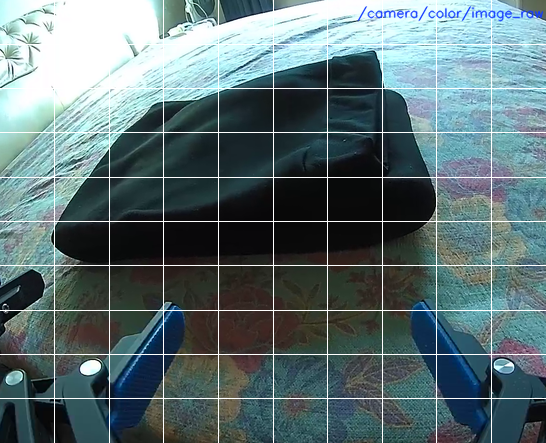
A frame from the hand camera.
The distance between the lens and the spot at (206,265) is 21.9 cm.
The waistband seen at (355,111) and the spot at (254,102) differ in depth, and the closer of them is the waistband seen at (355,111).
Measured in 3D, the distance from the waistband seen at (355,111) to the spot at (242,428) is 22.1 cm.
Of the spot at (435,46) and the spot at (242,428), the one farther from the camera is the spot at (435,46).
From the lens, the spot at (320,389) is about 13.7 cm away.
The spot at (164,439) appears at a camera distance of 13.4 cm.
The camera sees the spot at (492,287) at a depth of 14.3 cm.
